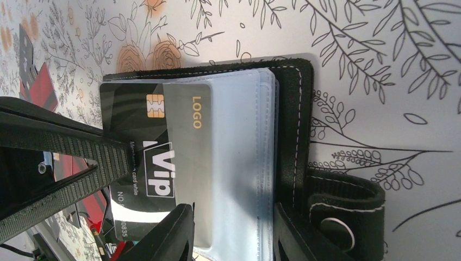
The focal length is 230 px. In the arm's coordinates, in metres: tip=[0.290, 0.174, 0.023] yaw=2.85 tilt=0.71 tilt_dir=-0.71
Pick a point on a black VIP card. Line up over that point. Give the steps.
Black VIP card: at (147, 141)
Spot straight below the gripper: (245, 209)
Gap right in the picture ≈ -0.050 m
Gap up in the picture ≈ 0.026 m
Picture right, in the arm's axes = (cos(yaw), sin(yaw)) = (cos(2.85), sin(2.85)) = (-0.958, 0.287)
Picture up, in the arm's axes = (-sin(yaw), cos(yaw)) = (-0.287, -0.958)
Move = gap right × picture right + gap up × picture up = -0.050 × (-0.958, 0.287) + 0.026 × (-0.287, -0.958) = (0.040, -0.039) m
Goal = tip + move = (0.290, 0.174) + (0.040, -0.039) = (0.330, 0.135) m
Length of the move = √(0.040² + (-0.039)²) = 0.056 m
Lined up to begin with (within 0.02 m)? 0.056 ≥ 0.02, so no
